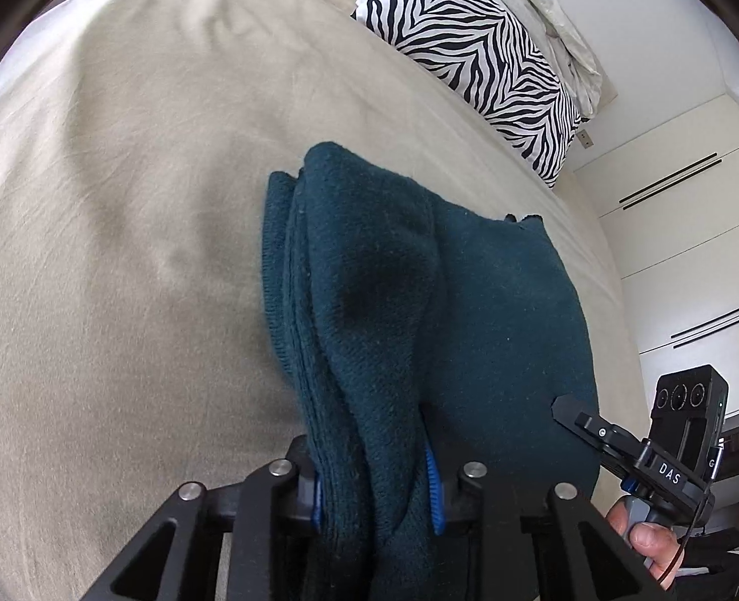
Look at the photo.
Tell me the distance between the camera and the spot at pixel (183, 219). Approx. 10.4 centimetres
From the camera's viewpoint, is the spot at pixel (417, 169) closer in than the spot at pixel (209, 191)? No
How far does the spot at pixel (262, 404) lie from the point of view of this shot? Approx. 10.0 centimetres
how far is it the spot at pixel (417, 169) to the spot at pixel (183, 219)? Approx. 18.0 centimetres
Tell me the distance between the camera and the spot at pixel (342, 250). Approx. 10.8 centimetres
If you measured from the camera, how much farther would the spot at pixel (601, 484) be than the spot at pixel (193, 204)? Approx. 16.5 centimetres
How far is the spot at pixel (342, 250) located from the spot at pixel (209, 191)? Approx. 6.8 centimetres
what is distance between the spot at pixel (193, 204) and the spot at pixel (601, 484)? Approx. 50.9 centimetres
